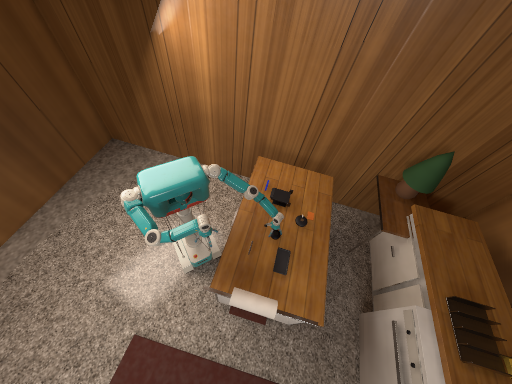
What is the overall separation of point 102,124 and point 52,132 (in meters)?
0.712

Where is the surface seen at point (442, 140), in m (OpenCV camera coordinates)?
(1.772, -0.489, 1.987)

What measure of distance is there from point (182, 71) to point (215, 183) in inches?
57.81

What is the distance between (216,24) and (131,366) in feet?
9.945

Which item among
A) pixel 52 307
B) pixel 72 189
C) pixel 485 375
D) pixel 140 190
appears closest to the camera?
pixel 140 190

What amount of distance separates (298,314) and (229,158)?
2134mm

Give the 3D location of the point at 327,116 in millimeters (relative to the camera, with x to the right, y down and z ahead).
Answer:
(718, -759, 2101)

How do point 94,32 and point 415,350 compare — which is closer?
point 415,350

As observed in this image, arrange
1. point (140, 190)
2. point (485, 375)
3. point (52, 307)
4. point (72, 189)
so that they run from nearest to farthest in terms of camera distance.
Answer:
point (140, 190), point (485, 375), point (52, 307), point (72, 189)

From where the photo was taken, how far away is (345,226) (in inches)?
115.75

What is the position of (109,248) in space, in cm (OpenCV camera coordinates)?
(-168.6, 65.0, 240.7)

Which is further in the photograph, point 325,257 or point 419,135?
point 419,135

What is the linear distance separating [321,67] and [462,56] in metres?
0.958

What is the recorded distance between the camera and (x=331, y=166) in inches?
102.60

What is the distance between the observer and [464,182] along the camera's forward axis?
7.497 ft

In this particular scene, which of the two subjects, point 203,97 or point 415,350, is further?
point 203,97

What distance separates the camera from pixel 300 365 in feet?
6.614

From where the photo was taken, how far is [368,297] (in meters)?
2.441

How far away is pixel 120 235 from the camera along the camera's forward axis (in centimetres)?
250.4

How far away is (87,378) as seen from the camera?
5.893ft

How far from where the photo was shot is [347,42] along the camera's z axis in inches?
62.62

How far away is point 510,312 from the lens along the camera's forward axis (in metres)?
1.639

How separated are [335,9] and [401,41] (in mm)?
529
